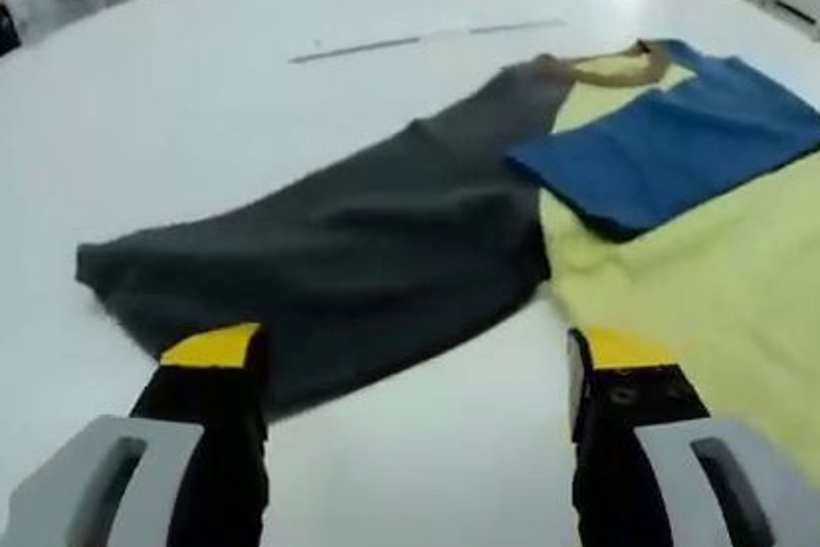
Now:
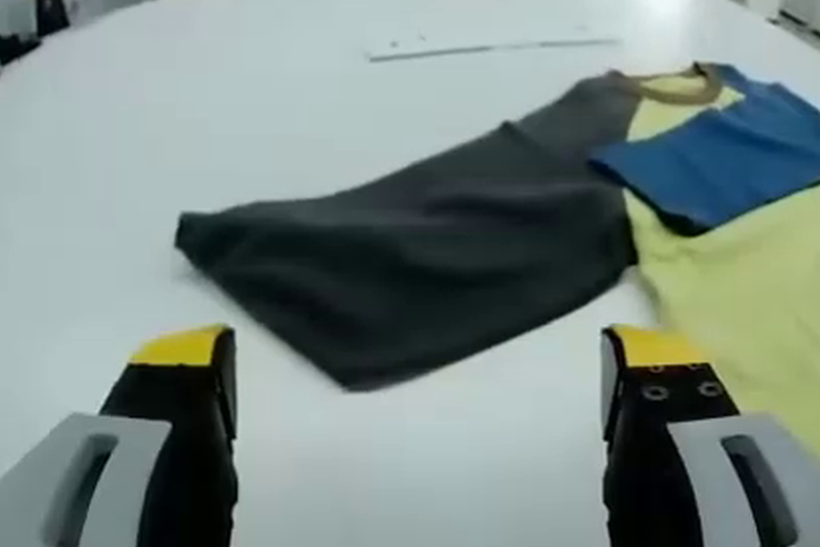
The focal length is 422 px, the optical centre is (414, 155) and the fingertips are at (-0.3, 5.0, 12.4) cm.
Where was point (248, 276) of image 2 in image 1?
[139, 309]
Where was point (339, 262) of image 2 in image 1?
[222, 291]
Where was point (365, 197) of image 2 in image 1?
[251, 217]
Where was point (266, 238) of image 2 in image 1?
[150, 269]
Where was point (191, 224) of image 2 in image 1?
[86, 257]
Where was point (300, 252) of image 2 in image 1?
[183, 283]
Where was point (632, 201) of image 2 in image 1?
[550, 204]
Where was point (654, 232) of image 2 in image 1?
[575, 240]
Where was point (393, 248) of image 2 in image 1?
[278, 273]
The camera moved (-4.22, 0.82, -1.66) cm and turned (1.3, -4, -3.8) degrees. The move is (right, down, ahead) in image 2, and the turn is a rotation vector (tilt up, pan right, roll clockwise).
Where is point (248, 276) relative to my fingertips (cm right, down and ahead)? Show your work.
Match in image 1: (139, 309)
Lens distortion: too large to triangulate
Depth: about 18.3 cm
Right of the camera: about -7.9 cm
Down from the camera: about 5.7 cm
Offset = (right, down, depth) - fingertips = (-7.9, 5.7, 18.3) - (-0.3, 5.0, 12.4) = (-7.6, 0.7, 5.9) cm
Would closing now pinch that exact spot? no
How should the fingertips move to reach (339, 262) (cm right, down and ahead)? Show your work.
Match in image 1: (222, 291)
Lens distortion: too large to triangulate
Depth: about 18.9 cm
Right of the camera: about -3.5 cm
Down from the camera: about 5.0 cm
Offset = (right, down, depth) - fingertips = (-3.5, 5.0, 18.9) - (-0.3, 5.0, 12.4) = (-3.2, 0.0, 6.5) cm
Would closing now pinch that exact spot? no
